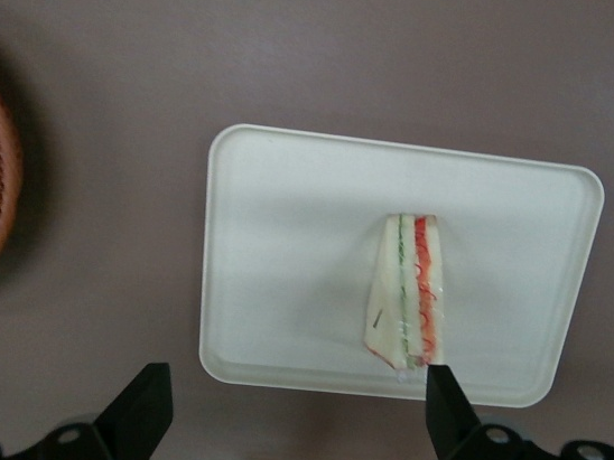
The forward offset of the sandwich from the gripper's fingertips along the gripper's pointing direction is 209 mm.
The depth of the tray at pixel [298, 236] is 426 mm.
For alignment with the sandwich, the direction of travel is right.
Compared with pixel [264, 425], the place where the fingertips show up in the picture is higher.
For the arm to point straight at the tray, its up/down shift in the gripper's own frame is 3 mm up.
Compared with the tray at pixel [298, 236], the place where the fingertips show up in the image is lower.
